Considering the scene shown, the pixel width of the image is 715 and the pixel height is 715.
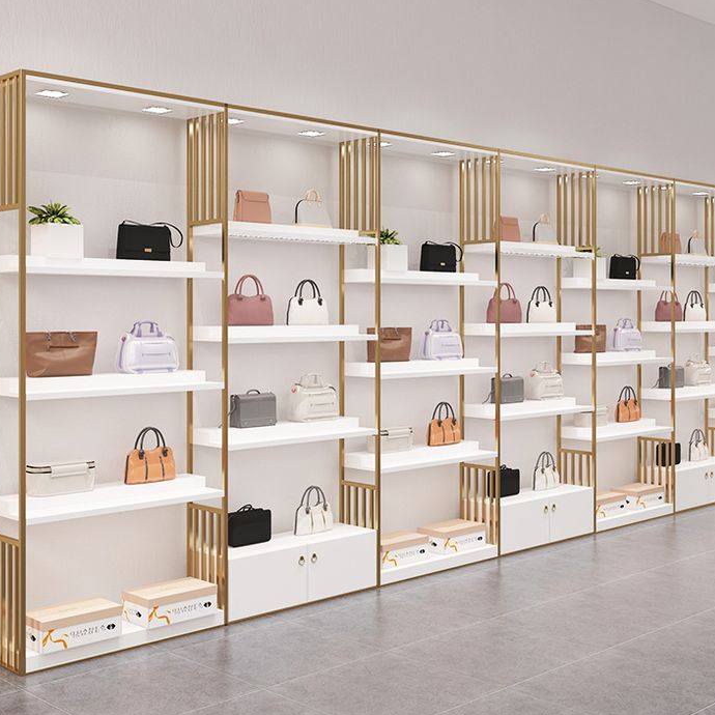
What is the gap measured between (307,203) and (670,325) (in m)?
3.87

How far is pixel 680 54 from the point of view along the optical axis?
8.80 meters

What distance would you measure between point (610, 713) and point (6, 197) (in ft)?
11.1

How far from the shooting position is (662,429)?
824 cm

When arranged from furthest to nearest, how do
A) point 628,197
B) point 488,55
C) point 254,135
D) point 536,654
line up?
point 628,197 > point 488,55 > point 254,135 > point 536,654

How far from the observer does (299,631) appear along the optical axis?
5.19m

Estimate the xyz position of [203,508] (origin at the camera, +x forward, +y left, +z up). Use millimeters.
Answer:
(5429, 812, -795)

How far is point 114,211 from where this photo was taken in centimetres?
524

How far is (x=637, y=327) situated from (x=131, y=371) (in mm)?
4953

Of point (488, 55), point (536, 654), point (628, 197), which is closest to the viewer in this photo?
point (536, 654)

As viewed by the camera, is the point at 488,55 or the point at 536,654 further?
the point at 488,55

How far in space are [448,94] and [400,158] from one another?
1.92 ft

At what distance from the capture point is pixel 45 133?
4987 mm

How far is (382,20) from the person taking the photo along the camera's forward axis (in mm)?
6481

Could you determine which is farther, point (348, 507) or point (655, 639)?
point (348, 507)

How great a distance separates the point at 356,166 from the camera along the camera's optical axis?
20.3 feet

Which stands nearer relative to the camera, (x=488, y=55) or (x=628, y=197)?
(x=488, y=55)

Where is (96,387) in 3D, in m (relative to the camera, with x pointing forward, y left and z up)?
(4.81, 1.22, -0.14)

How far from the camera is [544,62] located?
756cm

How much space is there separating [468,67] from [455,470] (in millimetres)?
2753

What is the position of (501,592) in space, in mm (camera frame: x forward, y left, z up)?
(5944, -827, -1353)

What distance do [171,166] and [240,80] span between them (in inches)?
26.9

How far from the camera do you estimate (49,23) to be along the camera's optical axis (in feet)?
16.2
